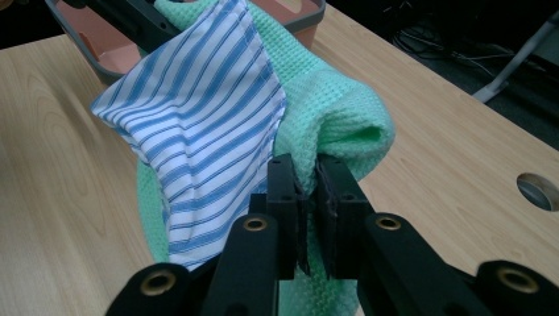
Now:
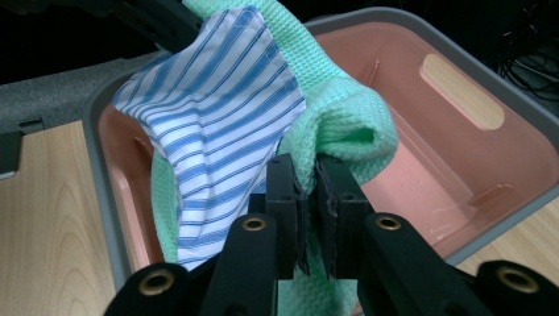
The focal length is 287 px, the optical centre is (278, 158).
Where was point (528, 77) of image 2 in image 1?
[412, 43]
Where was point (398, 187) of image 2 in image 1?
hidden
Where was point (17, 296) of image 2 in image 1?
[15, 126]
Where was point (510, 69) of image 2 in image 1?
[399, 38]
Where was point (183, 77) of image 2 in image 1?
moved
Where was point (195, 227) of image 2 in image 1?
moved
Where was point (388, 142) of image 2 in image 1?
moved
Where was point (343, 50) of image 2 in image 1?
out of view
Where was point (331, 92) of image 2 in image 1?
moved
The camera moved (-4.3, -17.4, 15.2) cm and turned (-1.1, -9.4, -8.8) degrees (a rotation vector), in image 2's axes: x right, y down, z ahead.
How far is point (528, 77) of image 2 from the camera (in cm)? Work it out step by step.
In image 1: (412, 43)
Lens distortion: small
Corrected for the turn = (412, 43) rotated by (1.1, 9.4, 8.8) degrees = (495, 52)
Parallax in x = 495 − 528 = -33 px
Pixels from centre = 495 − 278 = 217 px
Depth = (focal length × move right − pixels from centre × move ahead) / parallax = (287 × (-4.3) − 217 × 15.2) / (-33) = (-1234.1 − 3298.4) / (-33) = -4532.5 / (-33) = 137.3 cm
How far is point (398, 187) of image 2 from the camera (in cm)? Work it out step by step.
In image 1: hidden, so can't triangulate
Estimated depth ≈ 25.0 cm
